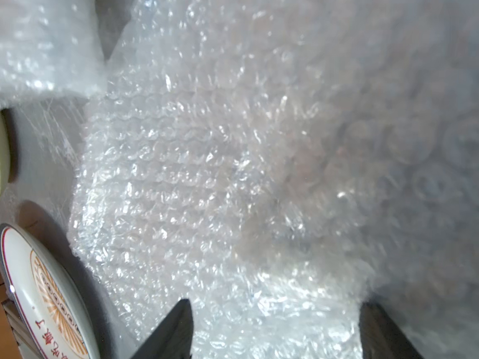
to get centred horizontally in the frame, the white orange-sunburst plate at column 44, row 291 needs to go right.
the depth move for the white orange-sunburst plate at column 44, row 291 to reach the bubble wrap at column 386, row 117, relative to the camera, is closer
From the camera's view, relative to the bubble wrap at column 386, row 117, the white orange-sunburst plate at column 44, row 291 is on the left.
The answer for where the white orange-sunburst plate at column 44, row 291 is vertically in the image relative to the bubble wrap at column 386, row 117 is down.
